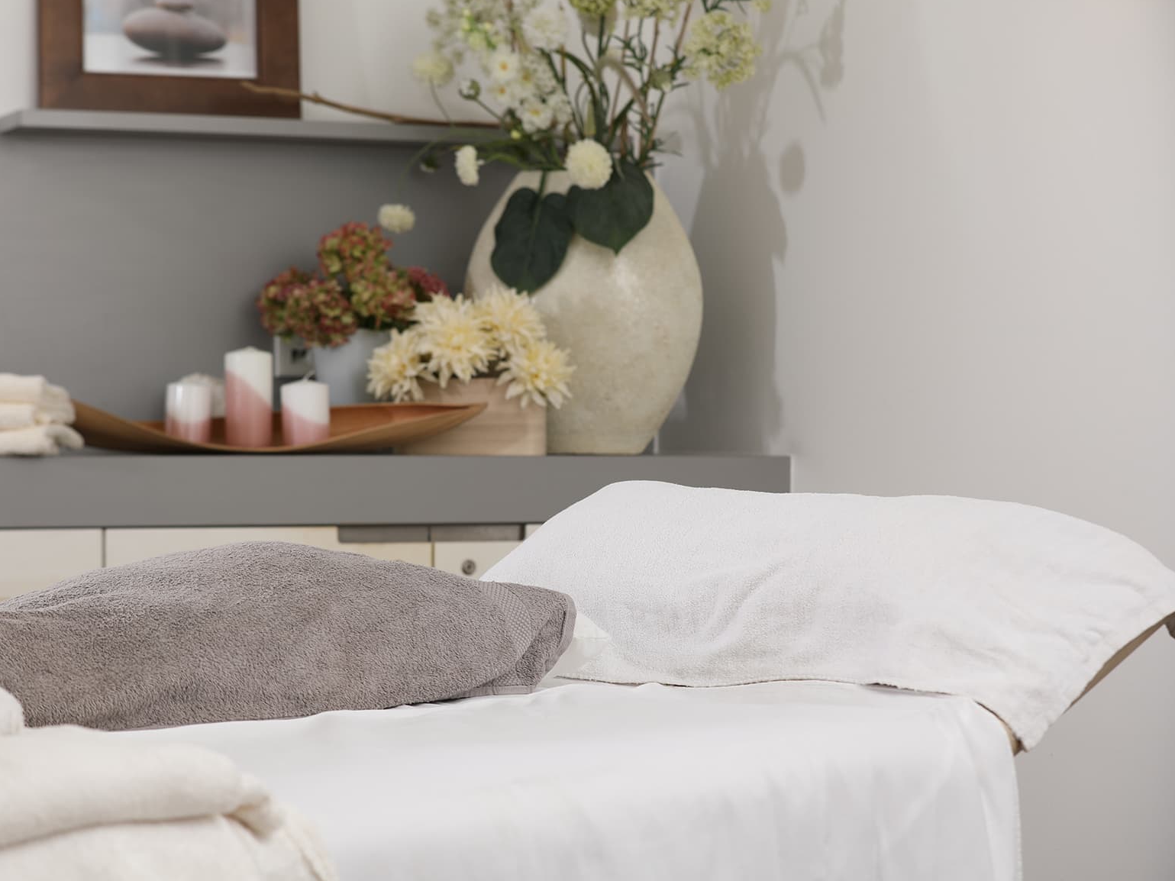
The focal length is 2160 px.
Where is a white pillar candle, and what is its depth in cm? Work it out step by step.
Position in the image: (250, 397)
Endpoints: (248, 346), (251, 446)
Size in pixels = sqrt((251 - 248)**2 + (446 - 346)**2) = 100 px
Physical size ~ 14.0 cm
Distance from the camera = focal length * physical size / size in pixels = 2160 * 14.0 / 100 = 302.4 cm
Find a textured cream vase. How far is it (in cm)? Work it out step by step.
Position in the image: (613, 327)
Endpoints: (566, 175), (634, 453)
Size in pixels = sqrt((634 - 566)**2 + (453 - 175)**2) = 286 px
Physical size ~ 41.2 cm
Distance from the camera = focal length * physical size / size in pixels = 2160 * 41.2 / 286 = 311.2 cm
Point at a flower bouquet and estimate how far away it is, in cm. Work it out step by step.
Position in the image: (477, 372)
Endpoints: (380, 346), (568, 397)
Size in pixels = sqrt((568 - 380)**2 + (397 - 346)**2) = 195 px
Physical size ~ 27.1 cm
Distance from the camera = focal length * physical size / size in pixels = 2160 * 27.1 / 195 = 300.2 cm
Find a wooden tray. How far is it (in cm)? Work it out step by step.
Position in the image: (342, 430)
Endpoints: (84, 436), (482, 410)
Size in pixels = sqrt((482 - 84)**2 + (436 - 410)**2) = 399 px
Physical size ~ 54.4 cm
Distance from the camera = focal length * physical size / size in pixels = 2160 * 54.4 / 399 = 294.5 cm
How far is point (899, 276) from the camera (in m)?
2.875
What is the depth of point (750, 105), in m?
3.236
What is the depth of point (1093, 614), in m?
2.006
